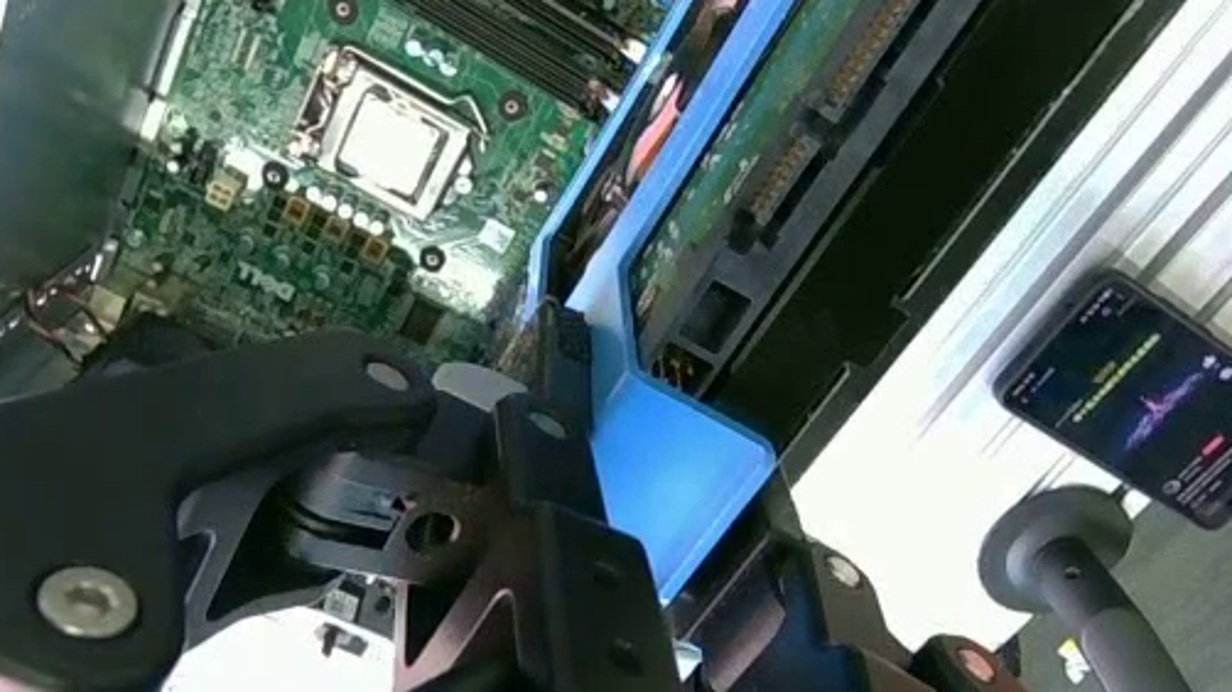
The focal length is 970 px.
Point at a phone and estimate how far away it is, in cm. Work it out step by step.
Location: (1122, 376)
Edge pixels: (1114, 474), (1210, 334)
Apparent size = sqrt((1210 - 1114)**2 + (474 - 334)**2) = 170 px
Actual size ~ 8.0 cm
Distance = focal length * actual size / apparent size = 970 * 8.0 / 170 = 45.6 cm
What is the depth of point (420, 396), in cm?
10.8
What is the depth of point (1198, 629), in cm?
166.8
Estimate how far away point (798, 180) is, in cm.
12.6
